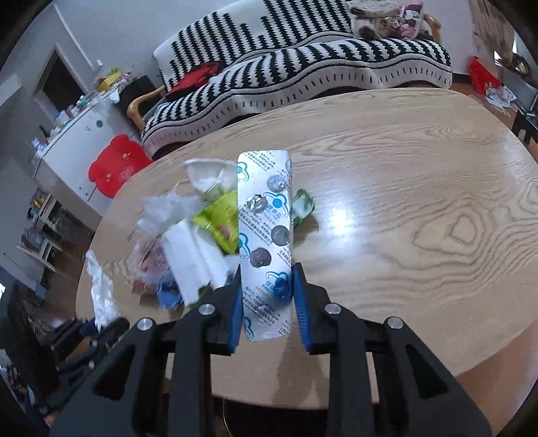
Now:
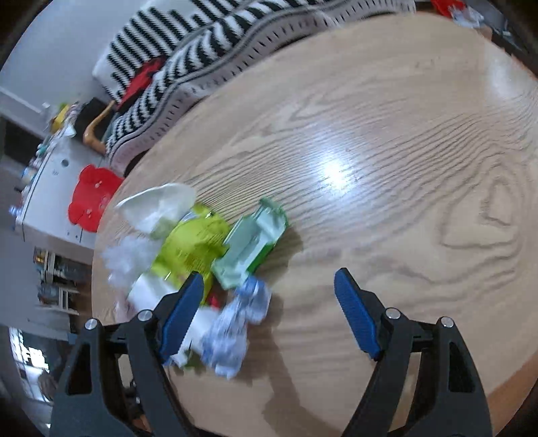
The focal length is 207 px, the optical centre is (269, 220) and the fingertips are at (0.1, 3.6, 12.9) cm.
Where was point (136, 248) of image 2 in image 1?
[181, 203]
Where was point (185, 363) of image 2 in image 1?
[195, 301]
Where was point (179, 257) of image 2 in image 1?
[228, 212]
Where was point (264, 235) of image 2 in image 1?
[294, 214]
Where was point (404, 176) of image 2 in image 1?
[395, 199]
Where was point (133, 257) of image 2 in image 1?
[174, 210]
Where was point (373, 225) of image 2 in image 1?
[368, 224]
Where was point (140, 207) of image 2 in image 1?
[202, 170]
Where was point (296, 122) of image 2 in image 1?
[331, 152]
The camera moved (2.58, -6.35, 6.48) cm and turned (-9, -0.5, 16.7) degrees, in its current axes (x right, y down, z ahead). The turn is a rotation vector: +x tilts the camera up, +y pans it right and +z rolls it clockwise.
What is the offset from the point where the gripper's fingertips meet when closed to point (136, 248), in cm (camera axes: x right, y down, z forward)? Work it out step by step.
In image 1: (181, 203)
Lens distortion: too large to triangulate
Depth ≈ 20.3 cm
Right of the camera ≈ -15.5 cm
Down from the camera ≈ 3.3 cm
Offset = (right, down, depth) - fingertips = (-15.5, 3.3, 20.3) - (0.1, 3.6, 12.9) = (-15.6, -0.3, 7.4) cm
If I closed now, would that point be between the fingertips? no
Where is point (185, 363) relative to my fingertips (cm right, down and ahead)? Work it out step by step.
In image 1: (195, 301)
Lens distortion: too large to triangulate
Depth ≈ 16.5 cm
Right of the camera ≈ -8.9 cm
Down from the camera ≈ 15.0 cm
Offset = (right, down, depth) - fingertips = (-8.9, 15.0, 16.5) - (0.1, 3.6, 12.9) = (-9.0, 11.4, 3.6) cm
If I closed now, would that point be between the fingertips? no
